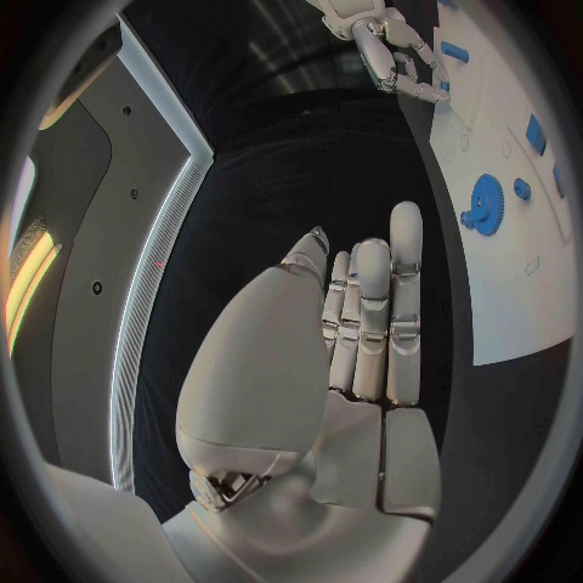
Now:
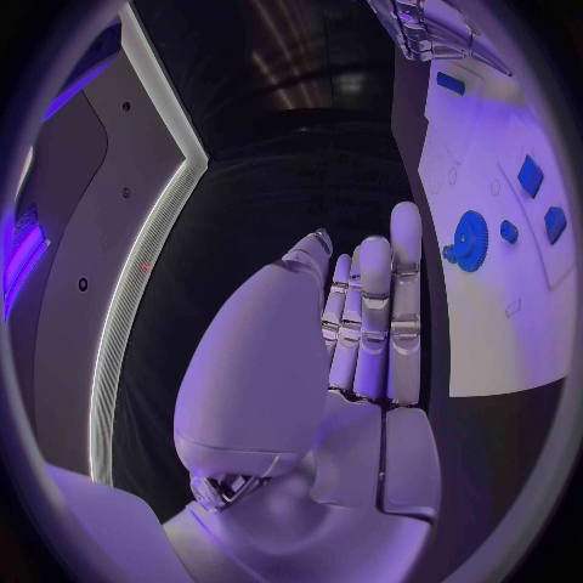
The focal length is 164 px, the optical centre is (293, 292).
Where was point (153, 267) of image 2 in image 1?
[166, 264]
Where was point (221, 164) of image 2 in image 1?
[227, 156]
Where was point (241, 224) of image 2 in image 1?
[251, 212]
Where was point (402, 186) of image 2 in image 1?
[414, 160]
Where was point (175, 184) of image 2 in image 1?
[182, 180]
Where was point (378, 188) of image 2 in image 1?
[388, 165]
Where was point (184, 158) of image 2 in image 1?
[189, 154]
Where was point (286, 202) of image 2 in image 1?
[295, 186]
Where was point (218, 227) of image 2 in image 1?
[228, 218]
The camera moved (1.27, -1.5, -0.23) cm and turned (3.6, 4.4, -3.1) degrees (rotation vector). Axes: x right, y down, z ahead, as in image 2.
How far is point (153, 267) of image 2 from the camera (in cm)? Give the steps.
In image 1: (166, 264)
Lens distortion: too large to triangulate
Depth by eye: about 106.0 cm
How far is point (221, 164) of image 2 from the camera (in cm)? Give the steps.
In image 1: (227, 156)
Lens distortion: too large to triangulate
Depth by eye: about 138.7 cm
